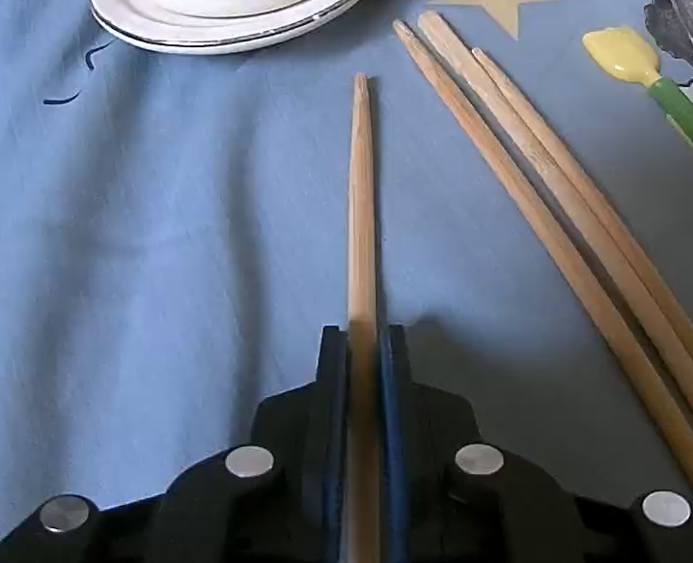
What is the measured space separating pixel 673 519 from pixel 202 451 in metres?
0.09

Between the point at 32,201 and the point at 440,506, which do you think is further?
the point at 32,201

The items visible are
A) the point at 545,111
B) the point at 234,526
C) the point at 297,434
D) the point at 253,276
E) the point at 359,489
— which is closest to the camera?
the point at 234,526

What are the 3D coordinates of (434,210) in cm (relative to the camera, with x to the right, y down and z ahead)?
(2.2, -1.8, 14.9)

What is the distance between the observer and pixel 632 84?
170 mm

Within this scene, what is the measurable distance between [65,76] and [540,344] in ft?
0.52

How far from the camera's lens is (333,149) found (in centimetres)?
15.8

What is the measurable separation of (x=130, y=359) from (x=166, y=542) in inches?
2.75

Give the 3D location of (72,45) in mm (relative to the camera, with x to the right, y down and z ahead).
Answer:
(-92, -75, 171)

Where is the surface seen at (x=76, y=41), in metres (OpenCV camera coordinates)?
(-0.091, -0.077, 0.172)

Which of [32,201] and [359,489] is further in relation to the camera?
[32,201]

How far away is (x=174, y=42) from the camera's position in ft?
0.50

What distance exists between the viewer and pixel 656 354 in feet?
0.42

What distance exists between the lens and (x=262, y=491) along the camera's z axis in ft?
0.25

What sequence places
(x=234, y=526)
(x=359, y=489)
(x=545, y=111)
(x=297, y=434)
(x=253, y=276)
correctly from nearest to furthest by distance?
(x=234, y=526), (x=297, y=434), (x=359, y=489), (x=253, y=276), (x=545, y=111)

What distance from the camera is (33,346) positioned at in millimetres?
127

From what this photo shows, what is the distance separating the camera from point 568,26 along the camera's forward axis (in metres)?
0.18

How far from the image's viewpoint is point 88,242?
0.462ft

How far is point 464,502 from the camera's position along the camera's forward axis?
7.6 cm

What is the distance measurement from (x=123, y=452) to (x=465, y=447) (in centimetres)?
7.5

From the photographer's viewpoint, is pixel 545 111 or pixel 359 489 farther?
pixel 545 111

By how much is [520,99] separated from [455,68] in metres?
0.02

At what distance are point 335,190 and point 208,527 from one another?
10.0 centimetres
